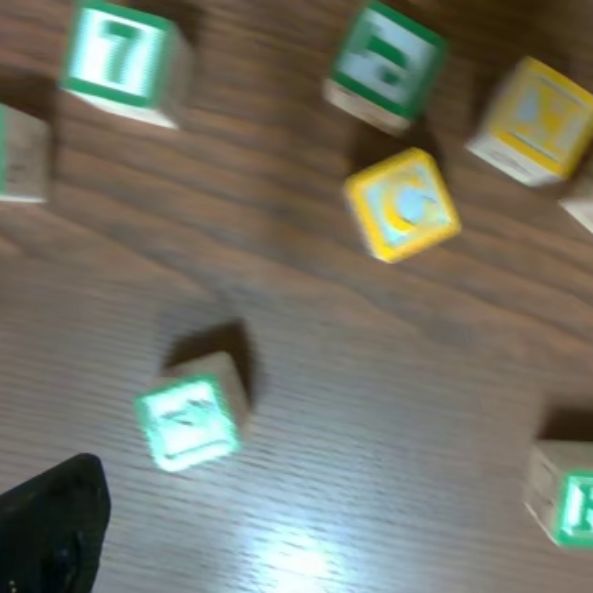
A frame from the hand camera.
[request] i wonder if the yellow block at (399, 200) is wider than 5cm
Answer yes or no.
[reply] no
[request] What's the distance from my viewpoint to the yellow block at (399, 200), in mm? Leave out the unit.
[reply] 183
